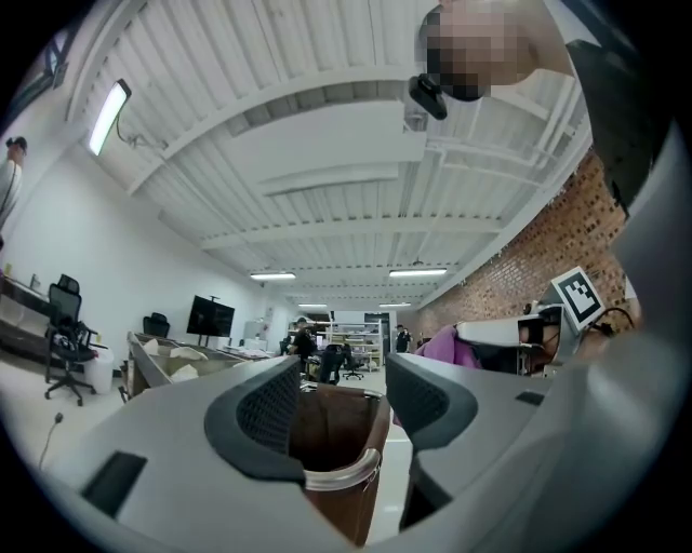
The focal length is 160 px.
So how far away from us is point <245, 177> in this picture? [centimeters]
~164.6 cm
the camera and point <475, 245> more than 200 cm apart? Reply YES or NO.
YES
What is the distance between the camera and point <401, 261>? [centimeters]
~379.6 cm
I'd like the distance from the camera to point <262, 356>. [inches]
~123.0 in
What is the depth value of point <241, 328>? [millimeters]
~4187 mm
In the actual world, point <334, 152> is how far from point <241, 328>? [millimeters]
~4971 mm
